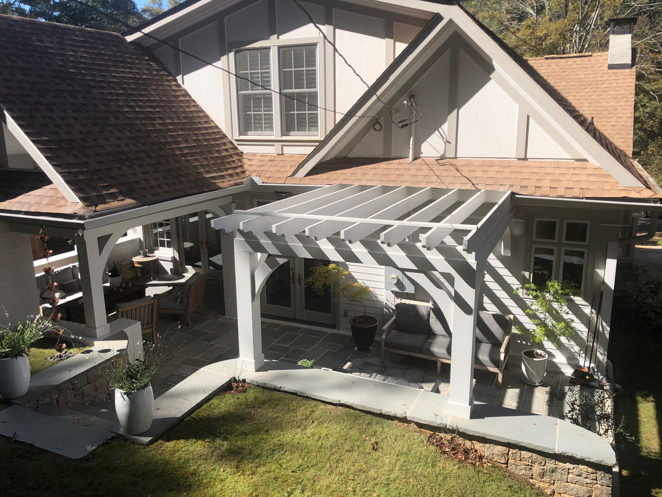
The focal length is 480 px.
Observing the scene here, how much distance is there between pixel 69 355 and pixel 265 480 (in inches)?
165

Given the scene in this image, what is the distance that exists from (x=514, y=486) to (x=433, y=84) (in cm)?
650

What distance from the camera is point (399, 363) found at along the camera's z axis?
9227 millimetres

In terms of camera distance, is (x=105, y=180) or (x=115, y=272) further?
(x=115, y=272)

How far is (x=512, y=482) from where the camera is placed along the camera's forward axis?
498 cm

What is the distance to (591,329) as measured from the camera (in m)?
8.34

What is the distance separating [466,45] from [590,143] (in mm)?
2602

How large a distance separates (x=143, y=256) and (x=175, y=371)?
6.13m

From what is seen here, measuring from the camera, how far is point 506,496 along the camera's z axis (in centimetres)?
476

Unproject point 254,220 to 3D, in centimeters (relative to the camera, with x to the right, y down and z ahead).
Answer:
(-99, -36, 624)

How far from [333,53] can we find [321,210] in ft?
14.5

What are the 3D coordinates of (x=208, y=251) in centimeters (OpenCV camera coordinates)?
(-331, 9, 1305)

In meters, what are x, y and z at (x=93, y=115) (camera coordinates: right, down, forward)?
(-4.19, -2.34, 8.54)

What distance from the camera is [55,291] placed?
36.4ft

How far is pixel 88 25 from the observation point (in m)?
28.8

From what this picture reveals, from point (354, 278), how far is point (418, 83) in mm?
4088

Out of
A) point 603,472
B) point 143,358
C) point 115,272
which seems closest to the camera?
point 603,472

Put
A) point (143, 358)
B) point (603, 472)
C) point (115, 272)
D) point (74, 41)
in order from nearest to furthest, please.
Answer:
point (603, 472) → point (143, 358) → point (74, 41) → point (115, 272)

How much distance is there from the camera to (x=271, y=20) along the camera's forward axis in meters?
9.90

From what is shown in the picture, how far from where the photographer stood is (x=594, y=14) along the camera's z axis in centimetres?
2366

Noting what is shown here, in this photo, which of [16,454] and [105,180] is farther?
[105,180]

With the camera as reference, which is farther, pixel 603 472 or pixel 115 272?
pixel 115 272

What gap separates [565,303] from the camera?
8094 mm
